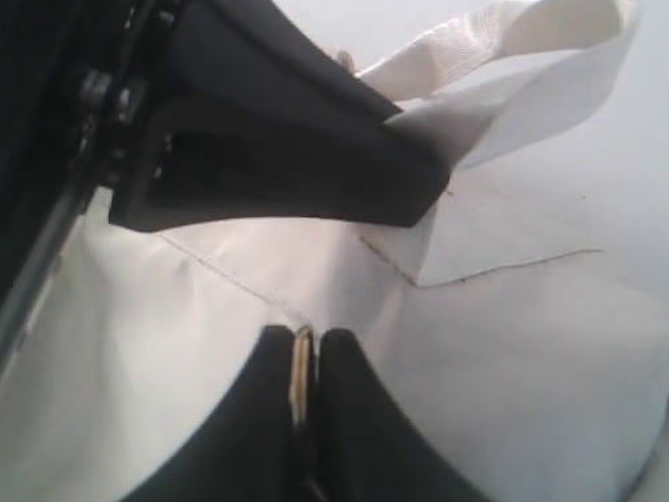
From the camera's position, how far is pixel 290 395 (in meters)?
0.095

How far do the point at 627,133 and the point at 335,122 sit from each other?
281 millimetres

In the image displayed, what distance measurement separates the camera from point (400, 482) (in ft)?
0.244

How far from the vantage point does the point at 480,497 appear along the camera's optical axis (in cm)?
7.3

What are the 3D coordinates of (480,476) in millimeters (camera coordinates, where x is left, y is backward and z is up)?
(-46, -214, -71)

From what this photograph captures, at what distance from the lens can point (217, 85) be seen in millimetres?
117

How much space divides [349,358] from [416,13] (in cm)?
37.2

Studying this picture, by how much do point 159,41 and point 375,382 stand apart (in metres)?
0.068

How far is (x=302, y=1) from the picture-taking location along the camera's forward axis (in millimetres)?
466

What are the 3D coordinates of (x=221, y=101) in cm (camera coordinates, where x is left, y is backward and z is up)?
(2.1, -11.8, 2.7)

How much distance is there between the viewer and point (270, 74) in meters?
0.122

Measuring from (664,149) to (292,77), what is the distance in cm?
29.0

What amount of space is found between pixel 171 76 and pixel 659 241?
29.3 cm

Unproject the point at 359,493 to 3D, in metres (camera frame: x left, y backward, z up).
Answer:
(-0.003, -0.072, -0.026)

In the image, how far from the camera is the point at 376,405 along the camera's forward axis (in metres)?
0.092

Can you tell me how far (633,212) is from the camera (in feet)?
1.125

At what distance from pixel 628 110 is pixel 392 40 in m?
0.152

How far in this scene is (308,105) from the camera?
0.415 ft
